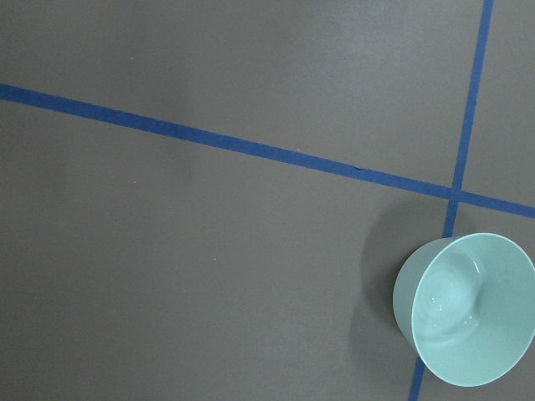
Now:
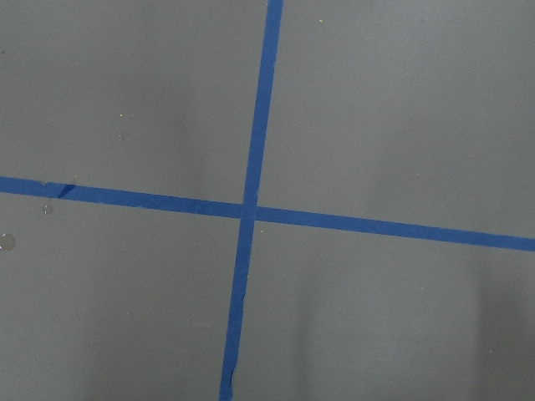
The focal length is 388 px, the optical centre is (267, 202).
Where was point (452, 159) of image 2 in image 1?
[175, 48]
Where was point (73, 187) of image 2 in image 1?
out of view
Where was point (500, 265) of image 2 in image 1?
[228, 167]
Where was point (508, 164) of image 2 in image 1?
[239, 62]
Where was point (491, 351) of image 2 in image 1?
[217, 258]
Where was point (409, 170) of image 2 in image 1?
[124, 53]
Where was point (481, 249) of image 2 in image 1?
[207, 148]
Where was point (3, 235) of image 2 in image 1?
out of view
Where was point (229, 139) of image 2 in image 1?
out of view
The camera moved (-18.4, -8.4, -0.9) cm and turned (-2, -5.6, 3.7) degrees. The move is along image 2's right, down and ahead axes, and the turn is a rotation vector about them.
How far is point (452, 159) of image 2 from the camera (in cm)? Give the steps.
Match in image 1: (175, 48)
Lens distortion: small
Without the rotation = (175, 48) rotated by (2, 5.6, -3.7) degrees = (203, 40)
Shift in x = 203 - 452 = -249 px
Pixels from centre = 203 - 267 = -64 px
Depth = (focal length * move right - pixels from centre * move ahead) / shift = (388 * (-18.4) - (-64) * (-0.9)) / (-249) = (-7139.2 - 57.6) / (-249) = -7196.8 / (-249) = 28.9 cm
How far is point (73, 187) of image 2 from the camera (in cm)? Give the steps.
Match in image 1: out of view, so can't triangulate
Depth by eye ~ 25.3 cm
